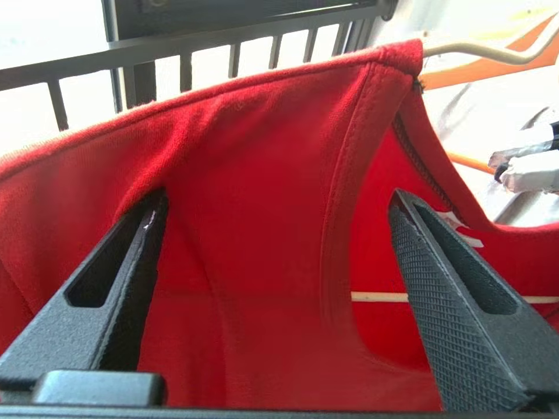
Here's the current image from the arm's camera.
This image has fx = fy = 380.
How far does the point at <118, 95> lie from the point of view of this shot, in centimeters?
~70.5 cm.
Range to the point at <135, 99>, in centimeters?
~72.7 cm.
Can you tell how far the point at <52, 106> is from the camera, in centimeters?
~60.1 cm.
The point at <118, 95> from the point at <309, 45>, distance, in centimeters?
~55.9 cm.
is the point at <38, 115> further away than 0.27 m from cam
Yes.
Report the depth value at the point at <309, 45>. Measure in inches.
~41.0 in.
